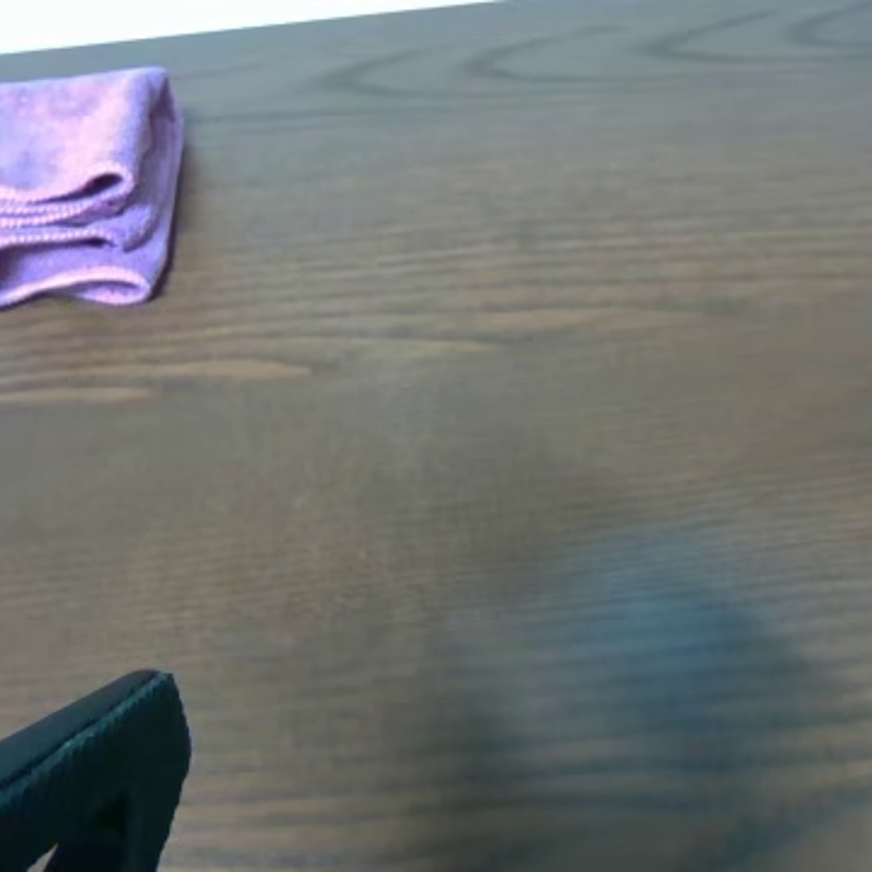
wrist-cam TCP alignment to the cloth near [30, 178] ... left 22 cm, up 2 cm
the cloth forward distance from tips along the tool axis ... 28 cm
